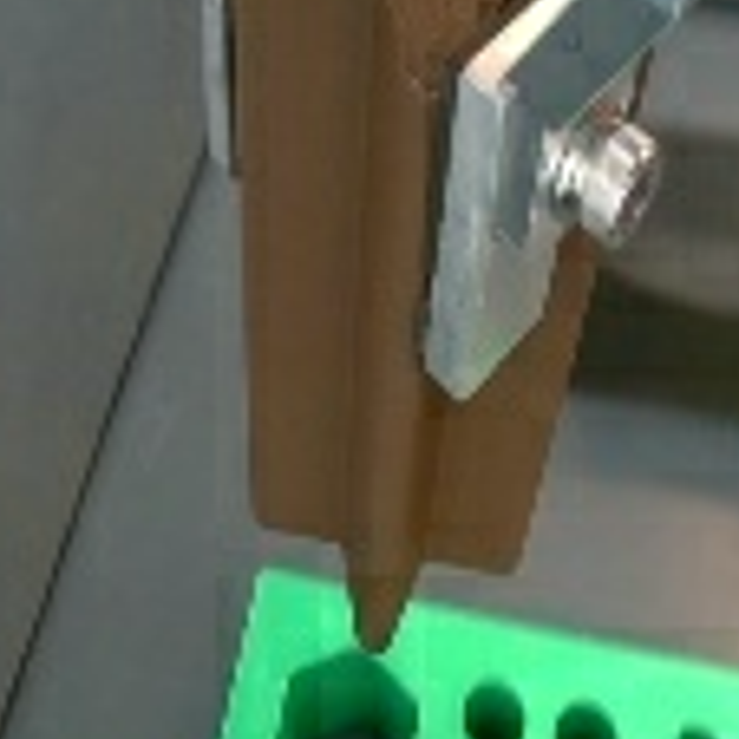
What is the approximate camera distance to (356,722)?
40.3 cm

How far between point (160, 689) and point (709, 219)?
313 mm

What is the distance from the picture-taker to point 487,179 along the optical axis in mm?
114

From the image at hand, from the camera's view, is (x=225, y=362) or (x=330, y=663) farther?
(x=225, y=362)

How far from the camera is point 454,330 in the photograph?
13.0cm

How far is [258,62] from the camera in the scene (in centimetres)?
13.6

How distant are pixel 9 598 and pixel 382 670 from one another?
0.167 metres

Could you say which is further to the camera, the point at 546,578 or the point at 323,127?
the point at 546,578

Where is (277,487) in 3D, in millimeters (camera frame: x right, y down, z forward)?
(-16, 16, 180)

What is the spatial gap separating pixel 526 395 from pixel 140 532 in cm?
32.6

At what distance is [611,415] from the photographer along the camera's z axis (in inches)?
18.94

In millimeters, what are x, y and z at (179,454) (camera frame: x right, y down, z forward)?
(-90, 30, 479)

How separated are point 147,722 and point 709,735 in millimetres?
218

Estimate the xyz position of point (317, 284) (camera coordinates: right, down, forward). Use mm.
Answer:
(-8, -9, 152)

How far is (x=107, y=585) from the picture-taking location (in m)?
0.448

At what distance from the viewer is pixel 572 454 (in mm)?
471

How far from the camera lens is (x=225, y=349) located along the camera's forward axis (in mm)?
508

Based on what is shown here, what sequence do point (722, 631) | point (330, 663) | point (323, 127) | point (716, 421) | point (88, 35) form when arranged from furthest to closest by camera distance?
point (88, 35), point (716, 421), point (722, 631), point (330, 663), point (323, 127)

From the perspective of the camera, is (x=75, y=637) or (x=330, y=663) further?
(x=75, y=637)

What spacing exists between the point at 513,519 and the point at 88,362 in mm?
341

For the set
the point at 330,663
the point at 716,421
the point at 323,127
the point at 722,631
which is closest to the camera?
the point at 323,127

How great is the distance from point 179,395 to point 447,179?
1.272 ft

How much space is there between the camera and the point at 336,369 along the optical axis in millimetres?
160
